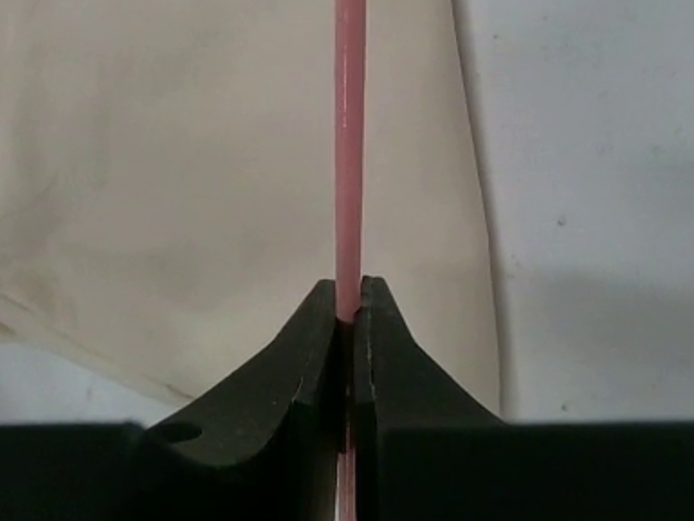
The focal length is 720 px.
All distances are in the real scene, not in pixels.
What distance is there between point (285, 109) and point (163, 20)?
0.251 feet

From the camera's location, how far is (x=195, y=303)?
0.34m

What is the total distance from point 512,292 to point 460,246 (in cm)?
2.5

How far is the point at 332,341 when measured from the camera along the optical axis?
0.11m

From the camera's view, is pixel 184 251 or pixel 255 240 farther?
pixel 184 251

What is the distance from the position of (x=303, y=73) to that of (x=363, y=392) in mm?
188

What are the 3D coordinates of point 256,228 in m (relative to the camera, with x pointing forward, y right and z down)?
(0.296, -0.037, -0.014)

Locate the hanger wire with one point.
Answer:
(348, 36)

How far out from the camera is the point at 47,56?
1.235ft

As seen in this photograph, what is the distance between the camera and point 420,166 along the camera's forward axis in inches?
9.28

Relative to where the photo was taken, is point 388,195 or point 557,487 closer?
point 557,487

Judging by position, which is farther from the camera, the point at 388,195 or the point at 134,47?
the point at 134,47

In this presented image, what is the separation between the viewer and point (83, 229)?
1.341 ft

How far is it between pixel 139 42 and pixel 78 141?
90 millimetres

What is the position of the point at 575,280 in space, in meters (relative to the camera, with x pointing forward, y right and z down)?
(0.225, 0.073, 0.006)

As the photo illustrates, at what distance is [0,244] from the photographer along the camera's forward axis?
475 millimetres

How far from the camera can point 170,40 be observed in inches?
11.75

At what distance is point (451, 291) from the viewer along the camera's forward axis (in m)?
0.24
